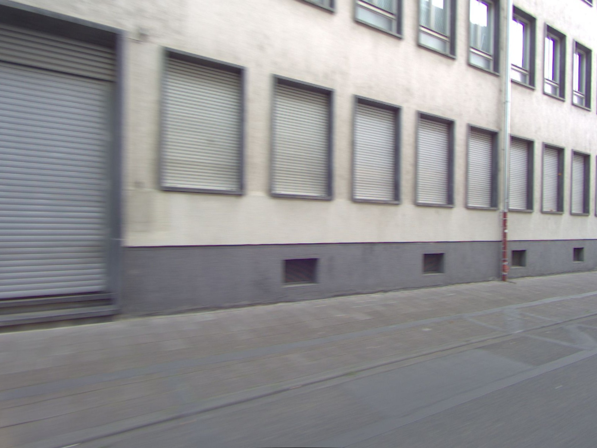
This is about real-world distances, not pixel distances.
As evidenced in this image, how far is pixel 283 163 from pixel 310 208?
3.06ft

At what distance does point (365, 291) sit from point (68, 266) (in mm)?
5238

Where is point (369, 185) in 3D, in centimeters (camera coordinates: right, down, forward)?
(150, -78, 775)

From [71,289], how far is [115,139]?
6.89 ft

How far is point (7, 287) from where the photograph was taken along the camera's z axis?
483cm

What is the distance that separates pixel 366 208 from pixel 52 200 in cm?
535

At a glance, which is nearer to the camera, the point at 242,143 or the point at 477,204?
the point at 242,143

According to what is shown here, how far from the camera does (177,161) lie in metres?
5.72

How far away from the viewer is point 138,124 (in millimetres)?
5291

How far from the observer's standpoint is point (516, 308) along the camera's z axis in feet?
23.2

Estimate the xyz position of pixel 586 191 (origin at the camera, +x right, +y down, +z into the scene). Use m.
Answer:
(10.04, -1.08, 12.72)

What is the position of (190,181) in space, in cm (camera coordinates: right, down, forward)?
(-172, -64, 584)

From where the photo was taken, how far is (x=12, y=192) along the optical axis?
4892 mm

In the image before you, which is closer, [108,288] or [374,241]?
[108,288]

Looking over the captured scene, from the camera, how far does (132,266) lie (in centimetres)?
525

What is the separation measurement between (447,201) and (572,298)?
335 centimetres

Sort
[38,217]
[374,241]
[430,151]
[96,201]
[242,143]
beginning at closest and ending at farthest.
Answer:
[38,217] < [96,201] < [242,143] < [374,241] < [430,151]

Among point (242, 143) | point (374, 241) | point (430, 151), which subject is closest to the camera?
point (242, 143)

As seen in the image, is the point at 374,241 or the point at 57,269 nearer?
the point at 57,269

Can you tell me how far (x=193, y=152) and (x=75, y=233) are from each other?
6.62ft

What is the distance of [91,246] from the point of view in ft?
17.5

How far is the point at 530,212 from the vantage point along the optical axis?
10838mm

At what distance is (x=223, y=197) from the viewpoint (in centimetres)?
595
